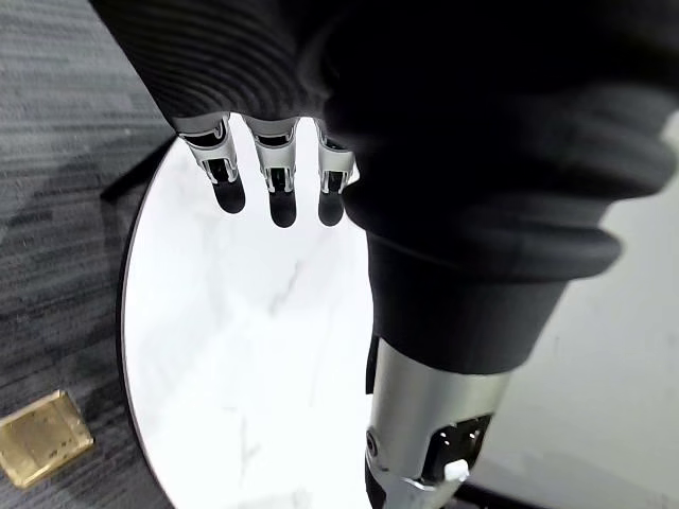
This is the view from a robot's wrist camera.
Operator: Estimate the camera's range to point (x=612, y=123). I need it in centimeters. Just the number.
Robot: 4.3
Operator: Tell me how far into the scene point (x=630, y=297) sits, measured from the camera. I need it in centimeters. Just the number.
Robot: 64.3
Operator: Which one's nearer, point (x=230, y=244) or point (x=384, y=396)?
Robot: point (x=384, y=396)
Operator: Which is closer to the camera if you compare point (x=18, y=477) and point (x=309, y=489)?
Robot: point (x=309, y=489)
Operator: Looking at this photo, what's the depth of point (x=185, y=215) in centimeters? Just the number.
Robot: 25.6
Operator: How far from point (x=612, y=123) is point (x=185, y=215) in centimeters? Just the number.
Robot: 27.1
